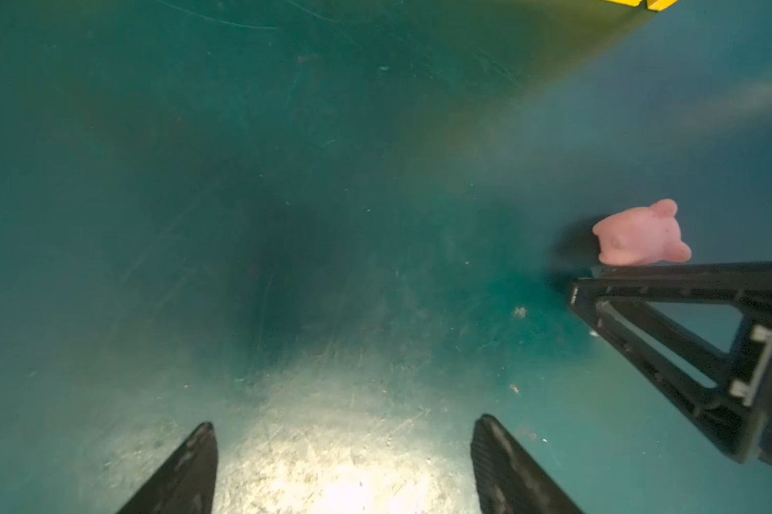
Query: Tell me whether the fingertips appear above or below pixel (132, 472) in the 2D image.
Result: Above.
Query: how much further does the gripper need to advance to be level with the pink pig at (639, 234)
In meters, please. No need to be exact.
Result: About 0.11 meters.
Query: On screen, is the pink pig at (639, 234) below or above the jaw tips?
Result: Above.
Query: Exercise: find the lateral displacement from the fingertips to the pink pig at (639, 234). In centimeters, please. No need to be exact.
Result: Right by 17 centimeters.
